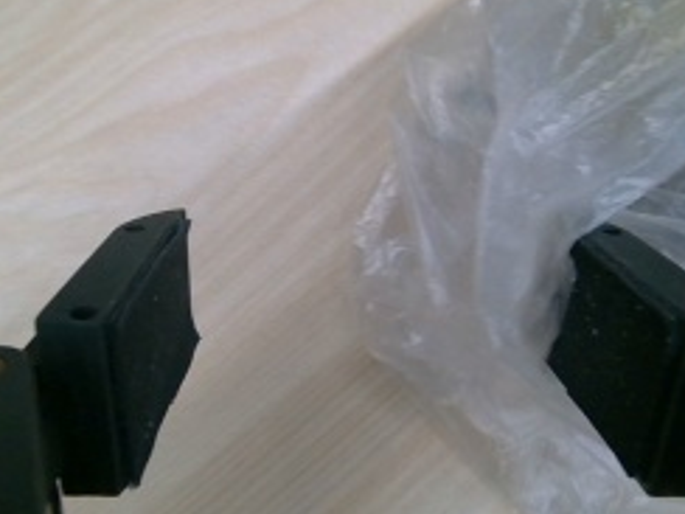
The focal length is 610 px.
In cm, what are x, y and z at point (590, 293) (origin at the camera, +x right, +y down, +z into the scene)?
(3.8, 0.6, 9.4)

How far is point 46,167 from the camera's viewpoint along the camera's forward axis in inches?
6.74

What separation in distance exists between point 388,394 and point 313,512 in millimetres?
36

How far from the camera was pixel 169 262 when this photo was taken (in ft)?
0.312

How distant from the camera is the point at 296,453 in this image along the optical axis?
0.160m

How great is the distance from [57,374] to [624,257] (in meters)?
0.080

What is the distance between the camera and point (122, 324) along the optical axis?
74 millimetres

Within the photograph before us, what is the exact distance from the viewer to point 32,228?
0.167 meters

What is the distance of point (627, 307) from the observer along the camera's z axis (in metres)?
0.085

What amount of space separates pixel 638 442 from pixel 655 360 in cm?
1.2

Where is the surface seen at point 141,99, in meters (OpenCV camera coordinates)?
(-0.059, -0.046, 0.178)

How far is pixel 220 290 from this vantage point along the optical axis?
16.7 centimetres

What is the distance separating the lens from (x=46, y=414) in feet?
0.226

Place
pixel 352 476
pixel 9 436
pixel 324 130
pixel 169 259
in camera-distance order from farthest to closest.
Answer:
pixel 324 130 > pixel 352 476 > pixel 169 259 > pixel 9 436

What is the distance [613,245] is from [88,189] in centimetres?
13.8

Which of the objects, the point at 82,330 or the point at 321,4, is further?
the point at 321,4

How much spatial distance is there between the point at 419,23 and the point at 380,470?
0.133 metres

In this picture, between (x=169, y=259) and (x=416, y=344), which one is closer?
(x=169, y=259)

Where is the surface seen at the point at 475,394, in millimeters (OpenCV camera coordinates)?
(35, 36, 163)

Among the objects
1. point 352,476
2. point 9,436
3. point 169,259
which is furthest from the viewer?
point 352,476

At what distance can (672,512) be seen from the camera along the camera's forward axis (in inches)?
6.39

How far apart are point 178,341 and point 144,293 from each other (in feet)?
0.064

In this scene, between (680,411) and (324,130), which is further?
(324,130)
